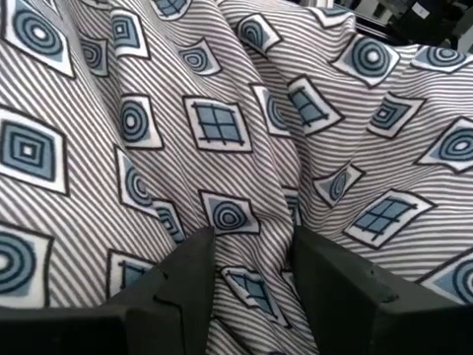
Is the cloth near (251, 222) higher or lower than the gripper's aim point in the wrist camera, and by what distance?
0.8 centimetres up
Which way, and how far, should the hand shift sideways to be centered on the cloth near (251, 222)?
0.1 centimetres to the left
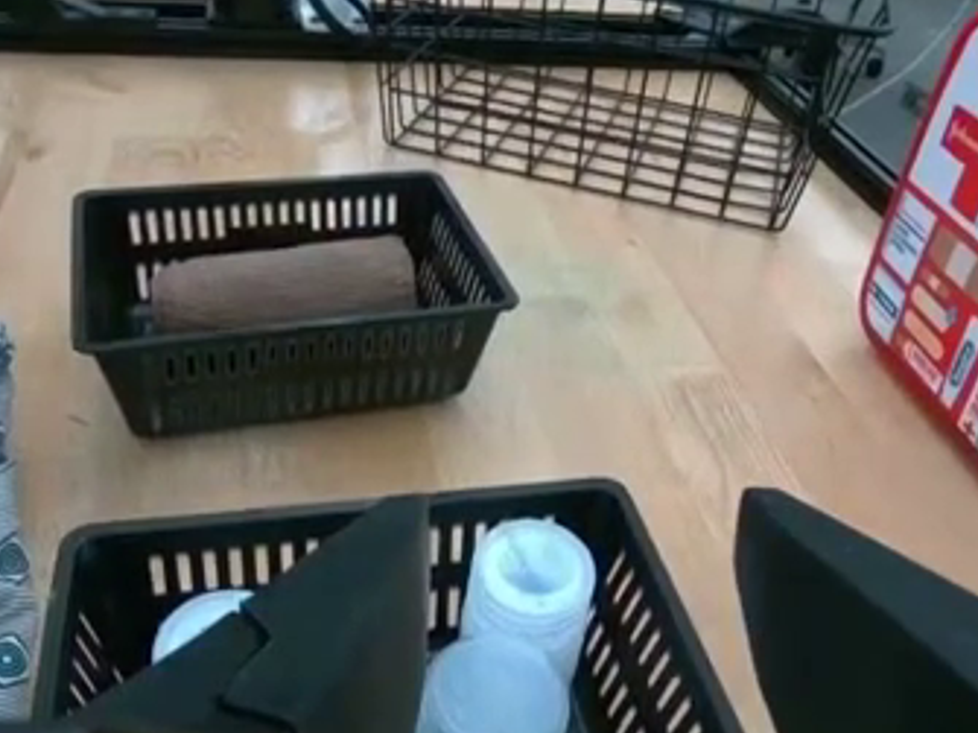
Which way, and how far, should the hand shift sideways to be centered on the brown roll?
9.9 centimetres to the left
